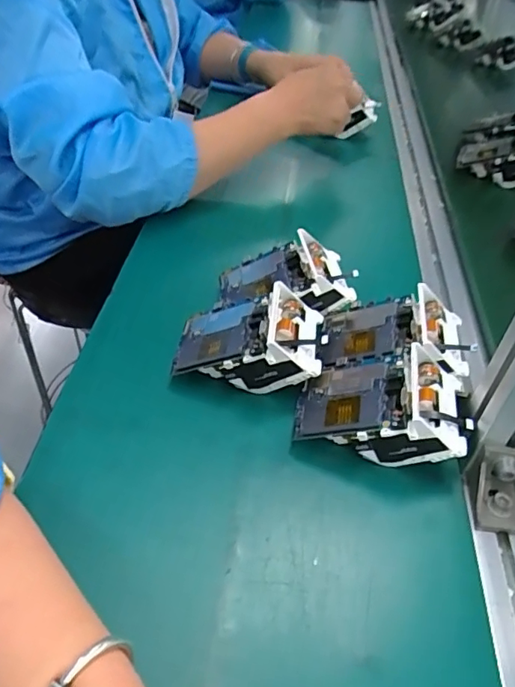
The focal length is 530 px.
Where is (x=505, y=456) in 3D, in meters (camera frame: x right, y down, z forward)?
(0.163, 0.075, 0.349)

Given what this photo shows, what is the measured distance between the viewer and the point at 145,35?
0.764m

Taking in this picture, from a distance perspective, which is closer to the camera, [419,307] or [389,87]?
[419,307]

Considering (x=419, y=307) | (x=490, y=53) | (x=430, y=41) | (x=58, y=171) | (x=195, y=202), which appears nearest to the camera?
(x=419, y=307)

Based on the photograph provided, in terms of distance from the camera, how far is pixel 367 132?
741 mm

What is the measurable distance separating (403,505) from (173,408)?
0.184 meters

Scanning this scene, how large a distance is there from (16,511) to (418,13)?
116.9cm

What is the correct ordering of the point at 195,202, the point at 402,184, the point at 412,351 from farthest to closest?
the point at 402,184 → the point at 195,202 → the point at 412,351

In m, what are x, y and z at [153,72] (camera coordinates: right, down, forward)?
(-0.147, -0.385, 0.753)

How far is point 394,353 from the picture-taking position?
1.302ft

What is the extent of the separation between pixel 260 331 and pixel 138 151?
0.280m

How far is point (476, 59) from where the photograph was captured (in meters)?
0.982

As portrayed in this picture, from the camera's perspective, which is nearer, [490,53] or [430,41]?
[490,53]

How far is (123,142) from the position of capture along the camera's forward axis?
0.557 m

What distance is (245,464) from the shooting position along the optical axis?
38.9 cm

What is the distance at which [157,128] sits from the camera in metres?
0.570

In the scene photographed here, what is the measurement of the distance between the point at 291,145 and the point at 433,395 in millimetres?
497

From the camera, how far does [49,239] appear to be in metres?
0.773

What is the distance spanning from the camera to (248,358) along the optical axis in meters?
0.392

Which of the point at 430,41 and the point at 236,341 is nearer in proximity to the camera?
the point at 236,341

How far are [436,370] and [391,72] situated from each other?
881mm

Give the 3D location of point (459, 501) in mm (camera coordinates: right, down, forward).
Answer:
(137, 107, 360)

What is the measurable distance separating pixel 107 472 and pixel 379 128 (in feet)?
1.930
